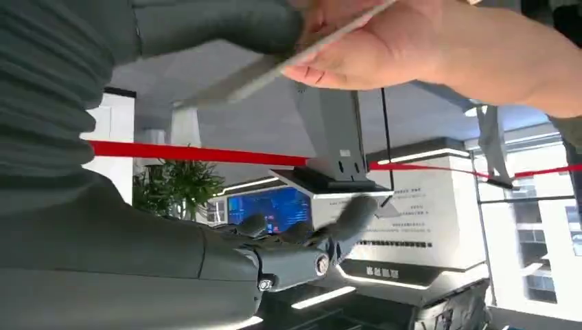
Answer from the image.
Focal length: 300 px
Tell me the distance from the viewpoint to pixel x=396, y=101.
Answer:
Close to 3.22m.
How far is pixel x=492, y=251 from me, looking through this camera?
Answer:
It's 5.53m away.
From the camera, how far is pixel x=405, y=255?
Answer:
I'd say 5.36m.
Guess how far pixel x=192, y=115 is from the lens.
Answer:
The camera is 2.83m from pixel x=192, y=115.
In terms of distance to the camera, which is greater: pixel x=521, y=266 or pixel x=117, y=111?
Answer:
Pixel x=521, y=266, it's more distant.
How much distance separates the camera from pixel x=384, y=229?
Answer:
5.71m from the camera.
